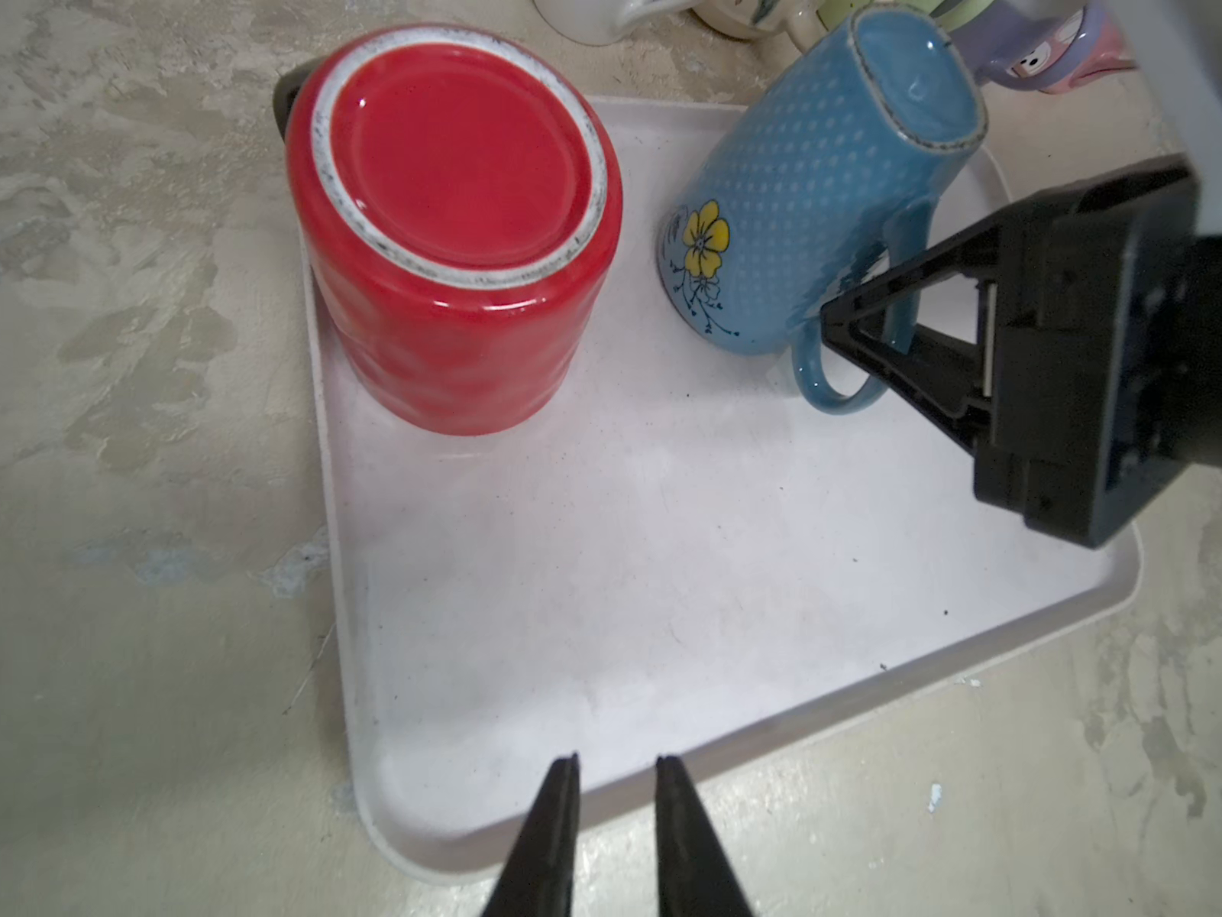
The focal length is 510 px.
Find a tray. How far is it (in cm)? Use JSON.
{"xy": [635, 578], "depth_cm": 19.3}
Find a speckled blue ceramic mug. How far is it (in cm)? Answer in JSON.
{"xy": [819, 186], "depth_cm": 16.4}
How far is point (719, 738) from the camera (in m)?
0.192
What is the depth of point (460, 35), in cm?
12.6
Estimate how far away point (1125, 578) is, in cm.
26.8
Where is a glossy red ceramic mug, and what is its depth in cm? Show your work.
Location: (452, 163)
Opposite edges: (312, 266), (620, 181)
Size in pixels = sqrt((620 - 312)**2 + (266 - 181)**2) = 320 px
Physical size ~ 7.6 cm
Distance = focal length * physical size / size in pixels = 510 * 7.6 / 320 = 12.1 cm
